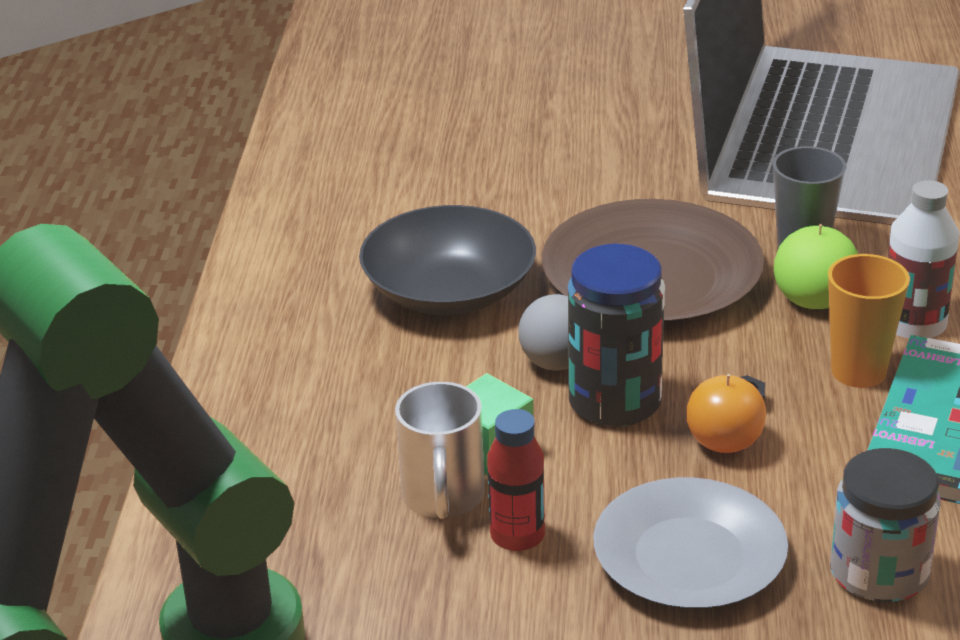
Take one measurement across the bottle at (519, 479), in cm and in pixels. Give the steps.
Physical size: about 4.3 cm
Endpoints: (488, 480), (543, 479)
Size in the image = sqrt((543 - 488)^2 + (480 - 479)^2) = 55 px
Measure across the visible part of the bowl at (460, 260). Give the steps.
Physical size: about 16.1 cm
Endpoints: (360, 260), (533, 260)
Size in the image = 533 - 360 = 173 px
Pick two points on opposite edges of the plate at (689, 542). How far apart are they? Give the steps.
Physical size: about 14.8 cm
Endpoints: (594, 542), (787, 542)
Size in the image = 787 - 594 = 193 px
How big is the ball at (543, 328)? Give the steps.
Physical size: about 6.1 cm
Endpoints: (543, 297), (543, 367)
Size in the image = 367 - 297 = 70 px
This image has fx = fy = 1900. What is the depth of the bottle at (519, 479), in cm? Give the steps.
Distance = focal length * physical size / size in the image = 1900 * 4.3 / 55 = 148.5 cm
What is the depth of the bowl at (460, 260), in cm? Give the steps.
Distance = focal length * physical size / size in the image = 1900 * 16.1 / 173 = 176.8 cm
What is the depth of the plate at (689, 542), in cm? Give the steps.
Distance = focal length * physical size / size in the image = 1900 * 14.8 / 193 = 145.7 cm
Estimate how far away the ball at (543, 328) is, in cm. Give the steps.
Distance = focal length * physical size / size in the image = 1900 * 6.1 / 70 = 165.6 cm
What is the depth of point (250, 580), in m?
1.348
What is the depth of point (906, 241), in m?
1.651
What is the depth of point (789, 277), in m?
1.710
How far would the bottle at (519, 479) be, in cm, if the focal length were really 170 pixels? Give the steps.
Distance = focal length * physical size / size in the image = 170 * 4.3 / 55 = 13.3 cm
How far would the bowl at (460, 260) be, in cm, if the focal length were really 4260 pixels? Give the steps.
Distance = focal length * physical size / size in the image = 4260 * 16.1 / 173 = 396.5 cm
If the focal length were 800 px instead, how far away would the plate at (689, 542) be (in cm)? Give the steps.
Distance = focal length * physical size / size in the image = 800 * 14.8 / 193 = 61.3 cm
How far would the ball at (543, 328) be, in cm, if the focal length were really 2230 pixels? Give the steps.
Distance = focal length * physical size / size in the image = 2230 * 6.1 / 70 = 194.3 cm
